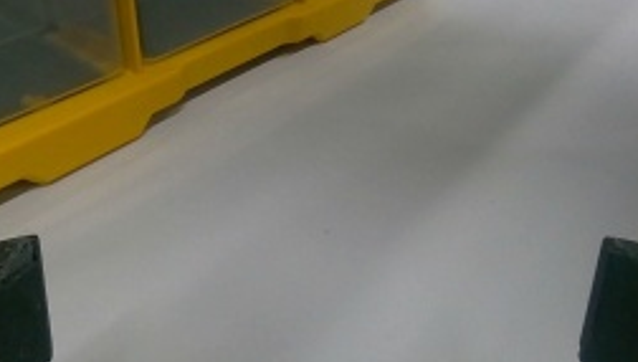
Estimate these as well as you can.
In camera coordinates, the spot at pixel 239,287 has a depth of nineteen centimetres.
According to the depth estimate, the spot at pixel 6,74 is twenty centimetres from the camera.
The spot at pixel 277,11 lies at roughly thirty-one centimetres from the camera.
